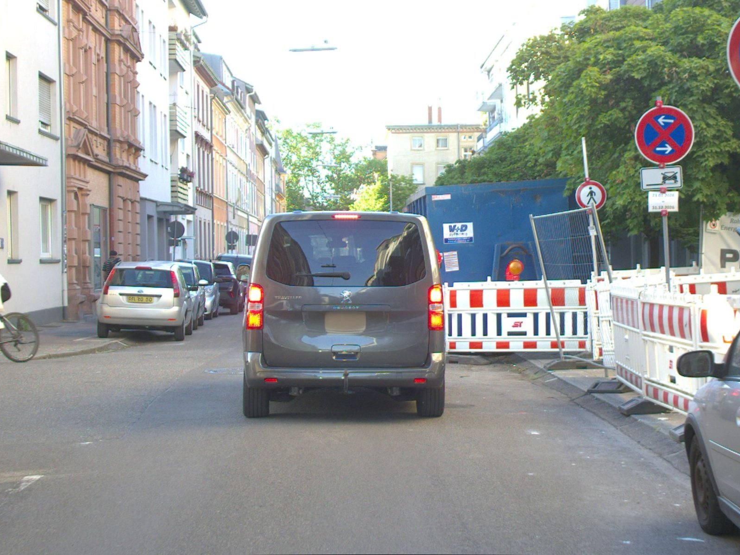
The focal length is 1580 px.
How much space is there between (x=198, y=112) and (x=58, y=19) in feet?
107

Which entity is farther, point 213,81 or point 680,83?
point 213,81

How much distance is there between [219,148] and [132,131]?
107ft

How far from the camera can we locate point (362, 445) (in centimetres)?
1273

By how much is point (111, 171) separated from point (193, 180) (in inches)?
748

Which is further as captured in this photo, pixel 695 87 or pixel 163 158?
pixel 163 158

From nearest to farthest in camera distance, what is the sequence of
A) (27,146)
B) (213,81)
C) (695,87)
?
(695,87)
(27,146)
(213,81)

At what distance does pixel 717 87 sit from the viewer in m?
20.5

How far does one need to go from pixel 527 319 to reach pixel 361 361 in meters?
10.2

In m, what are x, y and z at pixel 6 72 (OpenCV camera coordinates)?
(-7.07, -3.96, 30.86)

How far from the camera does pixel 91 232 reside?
38.9 meters

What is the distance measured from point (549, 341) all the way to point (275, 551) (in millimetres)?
15966

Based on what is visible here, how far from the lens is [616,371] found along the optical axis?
18212 millimetres

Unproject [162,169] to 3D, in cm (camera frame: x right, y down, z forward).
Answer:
(-713, -371, 5455)

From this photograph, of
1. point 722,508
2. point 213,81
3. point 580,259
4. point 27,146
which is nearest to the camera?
point 722,508

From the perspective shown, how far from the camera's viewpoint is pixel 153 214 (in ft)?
165

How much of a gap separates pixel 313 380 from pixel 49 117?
74.5 feet

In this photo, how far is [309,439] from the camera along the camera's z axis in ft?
43.0

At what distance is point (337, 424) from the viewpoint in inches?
563

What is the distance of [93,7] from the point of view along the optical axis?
39351 millimetres

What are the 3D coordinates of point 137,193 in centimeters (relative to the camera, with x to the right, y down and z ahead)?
(-686, -246, 4684)

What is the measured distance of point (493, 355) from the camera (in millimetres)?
22245
